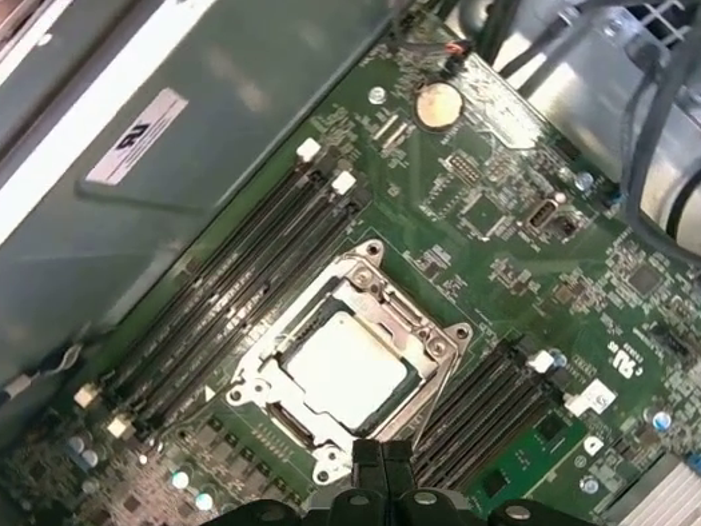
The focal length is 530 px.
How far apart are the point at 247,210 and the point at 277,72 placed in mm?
81

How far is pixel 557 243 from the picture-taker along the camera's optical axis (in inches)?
9.49

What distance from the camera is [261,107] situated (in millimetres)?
188

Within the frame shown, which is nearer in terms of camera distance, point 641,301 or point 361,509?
point 361,509

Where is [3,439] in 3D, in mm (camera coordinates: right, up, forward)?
(-154, -78, 232)

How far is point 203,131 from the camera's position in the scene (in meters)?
0.16

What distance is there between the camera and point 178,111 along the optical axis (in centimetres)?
14.0

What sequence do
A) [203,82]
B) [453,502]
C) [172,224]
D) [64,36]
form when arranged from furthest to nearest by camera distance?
[172,224]
[203,82]
[453,502]
[64,36]

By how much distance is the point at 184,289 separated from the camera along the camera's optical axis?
0.798 ft

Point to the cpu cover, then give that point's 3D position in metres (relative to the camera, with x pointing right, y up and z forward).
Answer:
(393,303), at (0.019, -0.018, 0.238)

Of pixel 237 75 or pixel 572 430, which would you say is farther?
pixel 572 430

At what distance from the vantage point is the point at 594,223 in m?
0.24

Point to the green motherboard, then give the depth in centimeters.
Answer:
[500, 200], 24.1 centimeters

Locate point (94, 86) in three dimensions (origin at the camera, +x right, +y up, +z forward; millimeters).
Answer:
(-46, 32, 94)

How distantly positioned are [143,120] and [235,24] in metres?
0.03

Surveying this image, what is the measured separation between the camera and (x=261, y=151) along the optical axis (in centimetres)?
23.2

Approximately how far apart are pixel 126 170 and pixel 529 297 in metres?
0.18

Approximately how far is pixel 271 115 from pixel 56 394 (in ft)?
0.55

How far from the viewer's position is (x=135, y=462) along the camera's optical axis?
0.825ft
